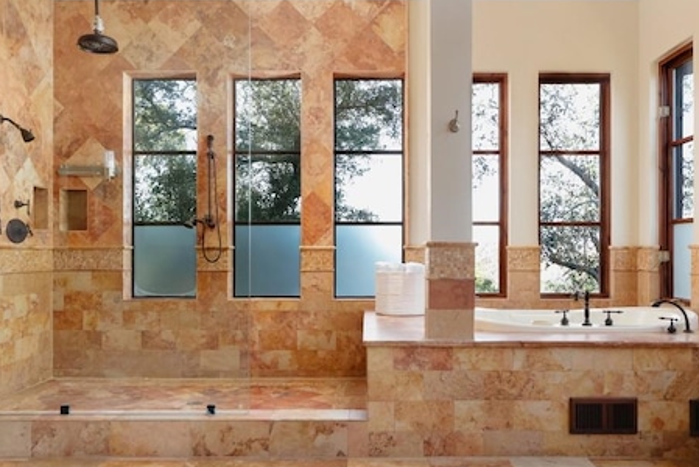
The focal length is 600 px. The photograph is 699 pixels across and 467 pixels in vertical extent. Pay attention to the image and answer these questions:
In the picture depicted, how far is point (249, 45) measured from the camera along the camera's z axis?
14.9 feet

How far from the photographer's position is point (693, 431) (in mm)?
3007

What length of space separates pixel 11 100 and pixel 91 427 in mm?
2282

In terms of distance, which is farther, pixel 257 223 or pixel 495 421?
pixel 257 223

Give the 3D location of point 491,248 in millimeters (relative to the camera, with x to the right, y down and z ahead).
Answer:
(1146, 121, 4739)

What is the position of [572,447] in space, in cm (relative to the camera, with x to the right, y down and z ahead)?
(118, 114, 306)

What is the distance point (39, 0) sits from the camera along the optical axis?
4402mm

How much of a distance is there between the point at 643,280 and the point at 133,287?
12.6ft

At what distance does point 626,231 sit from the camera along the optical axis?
4644 millimetres

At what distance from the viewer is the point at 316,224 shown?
4.67m

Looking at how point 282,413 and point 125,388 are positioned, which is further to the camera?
point 125,388

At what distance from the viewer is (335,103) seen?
4.75 m

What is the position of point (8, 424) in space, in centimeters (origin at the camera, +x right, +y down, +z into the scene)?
(-182, 103, 328)

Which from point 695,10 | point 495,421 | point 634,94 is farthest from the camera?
point 634,94

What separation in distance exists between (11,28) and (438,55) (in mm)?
2943

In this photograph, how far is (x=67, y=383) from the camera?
4.01 meters

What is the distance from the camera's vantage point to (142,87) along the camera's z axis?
168 inches

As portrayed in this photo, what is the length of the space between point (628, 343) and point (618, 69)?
102 inches

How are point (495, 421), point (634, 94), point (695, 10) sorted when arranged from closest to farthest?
point (495, 421) < point (695, 10) < point (634, 94)

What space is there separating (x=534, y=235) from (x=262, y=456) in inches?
106

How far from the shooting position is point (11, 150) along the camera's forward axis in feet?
13.4

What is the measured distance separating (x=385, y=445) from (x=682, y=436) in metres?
1.57

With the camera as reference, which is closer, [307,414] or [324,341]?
[307,414]
